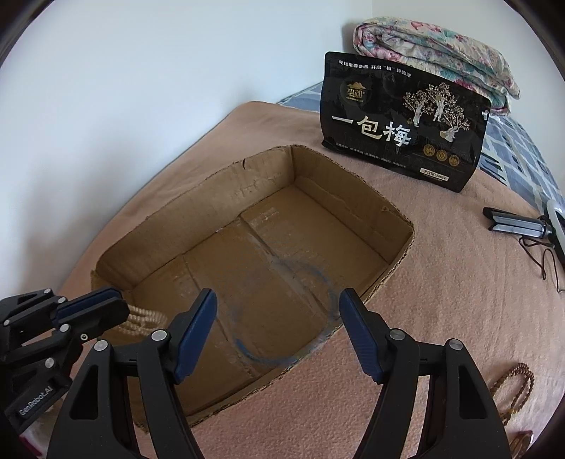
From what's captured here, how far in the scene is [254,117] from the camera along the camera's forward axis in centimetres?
40.4

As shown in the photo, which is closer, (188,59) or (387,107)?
(387,107)

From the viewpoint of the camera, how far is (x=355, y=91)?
22.8cm

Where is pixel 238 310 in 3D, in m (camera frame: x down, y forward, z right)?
(0.068, 0.184, -0.035)

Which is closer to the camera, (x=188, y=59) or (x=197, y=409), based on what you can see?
(x=197, y=409)

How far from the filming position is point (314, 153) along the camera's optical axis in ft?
0.691

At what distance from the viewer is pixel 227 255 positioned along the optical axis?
220 millimetres

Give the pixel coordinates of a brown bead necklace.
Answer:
(516, 385)

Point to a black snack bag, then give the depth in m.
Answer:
(403, 124), 0.223 m

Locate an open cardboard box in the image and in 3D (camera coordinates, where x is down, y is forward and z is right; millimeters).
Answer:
(159, 230), at (-5, 198, -120)

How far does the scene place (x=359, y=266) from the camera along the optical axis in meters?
0.195

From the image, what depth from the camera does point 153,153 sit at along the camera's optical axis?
0.329m

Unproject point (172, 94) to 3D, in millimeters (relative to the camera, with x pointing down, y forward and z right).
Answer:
(-254, 298, -191)

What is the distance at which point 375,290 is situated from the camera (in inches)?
4.79

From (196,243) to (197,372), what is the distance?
137mm

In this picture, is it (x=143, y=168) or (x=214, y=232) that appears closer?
(x=214, y=232)

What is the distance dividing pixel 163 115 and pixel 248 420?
17.56 inches

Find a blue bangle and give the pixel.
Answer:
[318, 279]

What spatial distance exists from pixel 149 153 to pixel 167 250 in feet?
0.742

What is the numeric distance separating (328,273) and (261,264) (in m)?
0.065

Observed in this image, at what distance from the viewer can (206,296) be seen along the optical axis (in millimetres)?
107
